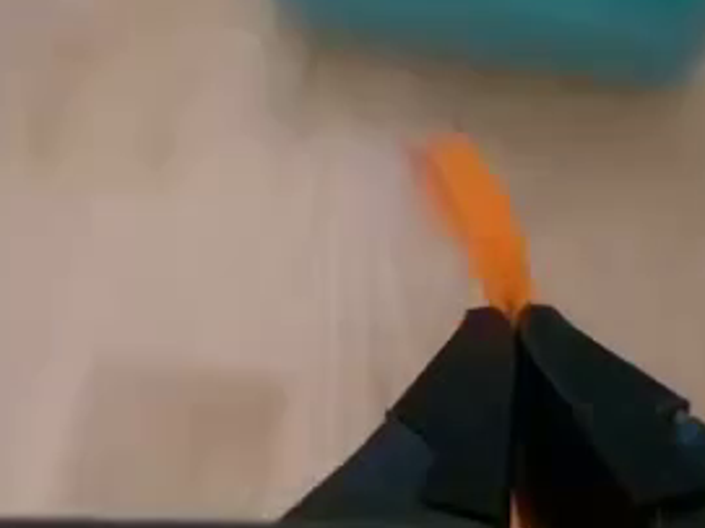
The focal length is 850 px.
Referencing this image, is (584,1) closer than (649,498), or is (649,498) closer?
(649,498)

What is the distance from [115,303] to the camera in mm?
224

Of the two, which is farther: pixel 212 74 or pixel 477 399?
pixel 212 74

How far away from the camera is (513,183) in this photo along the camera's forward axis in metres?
0.23

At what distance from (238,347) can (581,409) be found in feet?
0.49

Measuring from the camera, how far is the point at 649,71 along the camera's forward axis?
0.788 feet

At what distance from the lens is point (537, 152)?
0.24 meters

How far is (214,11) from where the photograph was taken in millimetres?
267

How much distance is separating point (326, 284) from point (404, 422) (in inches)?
5.86

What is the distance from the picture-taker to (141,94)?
0.831ft

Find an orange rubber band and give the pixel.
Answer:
(474,219)

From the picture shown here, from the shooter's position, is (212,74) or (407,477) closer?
(407,477)

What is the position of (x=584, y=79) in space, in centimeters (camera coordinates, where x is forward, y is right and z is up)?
(24.9, 7.1, 5.6)

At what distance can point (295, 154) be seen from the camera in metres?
0.24

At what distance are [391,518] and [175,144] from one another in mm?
200

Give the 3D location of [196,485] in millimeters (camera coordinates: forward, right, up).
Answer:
(202, -35, -51)

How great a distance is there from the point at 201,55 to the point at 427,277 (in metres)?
0.10

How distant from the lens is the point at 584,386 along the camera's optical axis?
8.1 centimetres
